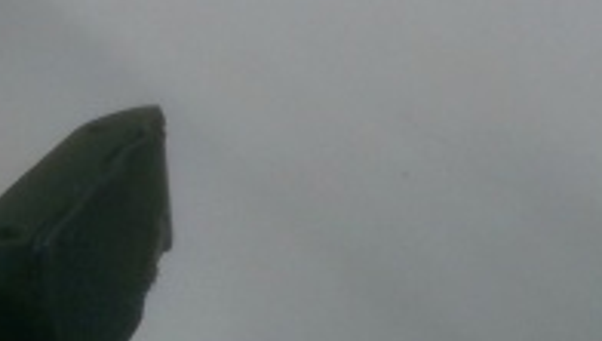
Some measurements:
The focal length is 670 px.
Q: Checking: how far is the spot at [379, 241] from my camera right now? Report lengths in mm. A rough figure will do. Spell it out.
A: two hundred thirteen millimetres
Q: Could you work out the distance between the spot at [413, 19] and the spot at [591, 173]? Report lengths in mm. A rough figure will do. Spell it out.
A: ninety-three millimetres
Q: Tell me the distance from the viewpoint to the spot at [413, 19]. Report lengths in mm. A rough figure will do. Spell it out.
A: two hundred sixty-six millimetres
Q: Which one's nearer, the spot at [4, 142] or the spot at [410, 253]?
A: the spot at [410, 253]
Q: In terms of distance to the camera, which is greater: the spot at [253, 293] or the spot at [53, 284]?
A: the spot at [253, 293]
